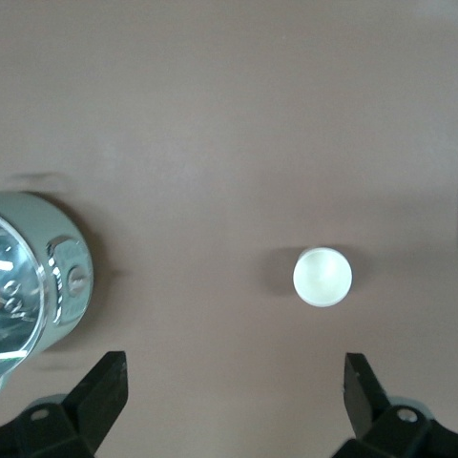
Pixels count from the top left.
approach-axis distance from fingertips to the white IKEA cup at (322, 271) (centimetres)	32.3
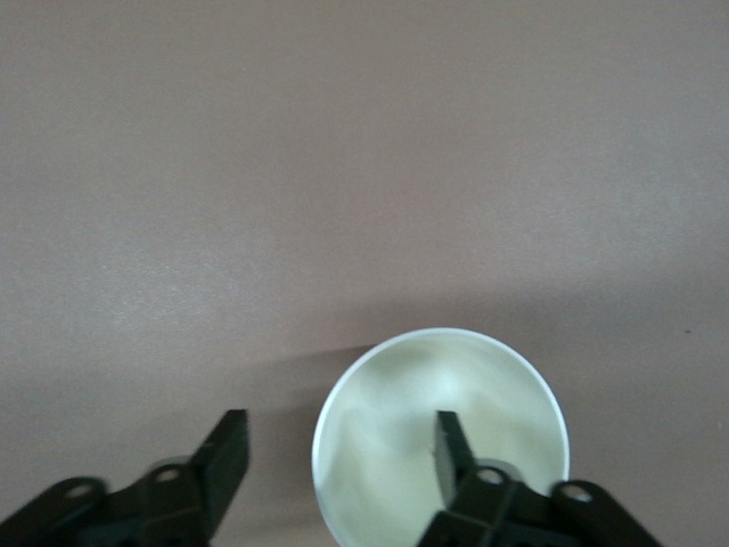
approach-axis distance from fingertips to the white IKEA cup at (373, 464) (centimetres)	2.9
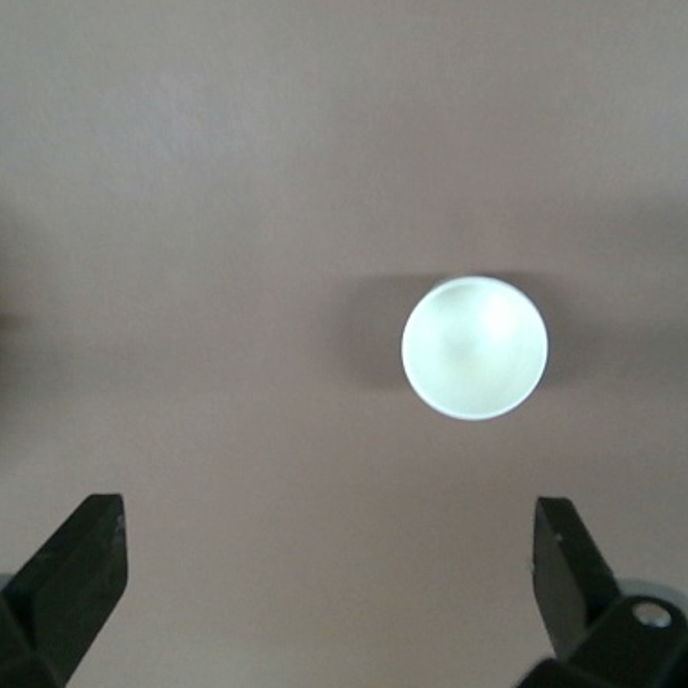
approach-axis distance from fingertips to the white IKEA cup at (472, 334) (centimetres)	20.5
